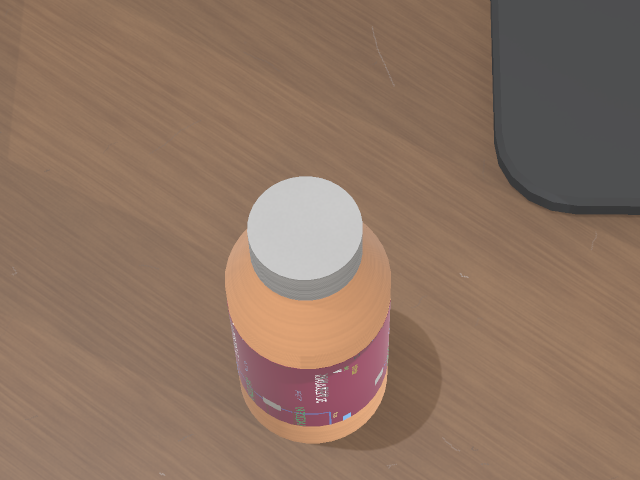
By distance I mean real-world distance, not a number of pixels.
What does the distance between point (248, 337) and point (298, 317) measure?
2.1 cm

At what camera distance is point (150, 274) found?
0.58m

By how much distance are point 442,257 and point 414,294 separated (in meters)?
0.02

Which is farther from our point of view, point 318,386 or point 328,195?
point 318,386

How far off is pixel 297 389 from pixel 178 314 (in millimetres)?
73

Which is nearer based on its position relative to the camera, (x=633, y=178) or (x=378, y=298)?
(x=378, y=298)

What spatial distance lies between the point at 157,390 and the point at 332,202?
117 millimetres

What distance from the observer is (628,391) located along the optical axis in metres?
0.56

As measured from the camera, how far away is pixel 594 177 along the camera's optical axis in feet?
1.92

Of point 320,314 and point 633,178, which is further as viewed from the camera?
point 633,178

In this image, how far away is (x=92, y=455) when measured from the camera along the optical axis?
0.56 metres

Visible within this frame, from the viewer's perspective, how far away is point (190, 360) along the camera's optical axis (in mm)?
571

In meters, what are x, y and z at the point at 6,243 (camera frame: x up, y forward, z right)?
(-0.001, 0.589, -0.100)

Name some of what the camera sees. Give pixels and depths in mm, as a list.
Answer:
- bottle [309, 312]: 485 mm

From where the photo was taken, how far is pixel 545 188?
58.3cm

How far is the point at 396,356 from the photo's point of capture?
0.57 metres

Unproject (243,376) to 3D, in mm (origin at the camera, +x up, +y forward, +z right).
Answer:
(-40, 540, -22)

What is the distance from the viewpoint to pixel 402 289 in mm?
580
